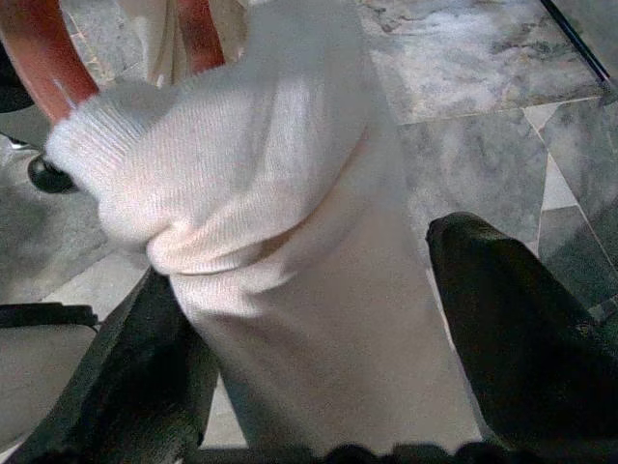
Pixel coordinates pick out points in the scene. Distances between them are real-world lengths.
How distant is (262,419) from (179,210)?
0.041m

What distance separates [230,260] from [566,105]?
1.085m

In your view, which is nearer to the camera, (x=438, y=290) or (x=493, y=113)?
(x=438, y=290)

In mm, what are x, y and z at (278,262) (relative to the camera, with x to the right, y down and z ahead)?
(-5, 5, 65)

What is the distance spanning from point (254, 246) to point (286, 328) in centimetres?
1.7

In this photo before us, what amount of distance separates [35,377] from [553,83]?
1.093 meters

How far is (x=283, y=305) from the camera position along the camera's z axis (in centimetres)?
6.9

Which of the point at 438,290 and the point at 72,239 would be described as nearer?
the point at 438,290

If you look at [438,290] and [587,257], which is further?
[587,257]

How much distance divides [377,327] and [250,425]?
0.100 ft

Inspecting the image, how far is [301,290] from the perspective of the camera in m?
0.071

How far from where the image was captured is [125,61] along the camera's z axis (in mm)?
720

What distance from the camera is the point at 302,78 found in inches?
2.47

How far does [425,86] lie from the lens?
2.763 feet

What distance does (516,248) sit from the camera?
78mm

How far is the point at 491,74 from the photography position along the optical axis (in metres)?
0.884

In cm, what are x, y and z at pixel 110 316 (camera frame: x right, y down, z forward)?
(-3.4, 1.5, 6.8)

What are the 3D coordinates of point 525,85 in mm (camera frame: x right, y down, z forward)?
(499, -331, 898)

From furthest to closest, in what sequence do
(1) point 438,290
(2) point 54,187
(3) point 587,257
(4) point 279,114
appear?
(3) point 587,257
(2) point 54,187
(1) point 438,290
(4) point 279,114

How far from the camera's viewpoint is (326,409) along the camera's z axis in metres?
0.074

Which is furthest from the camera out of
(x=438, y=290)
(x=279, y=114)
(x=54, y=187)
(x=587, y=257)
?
(x=587, y=257)

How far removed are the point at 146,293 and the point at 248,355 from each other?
2.1cm

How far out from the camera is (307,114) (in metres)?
0.062
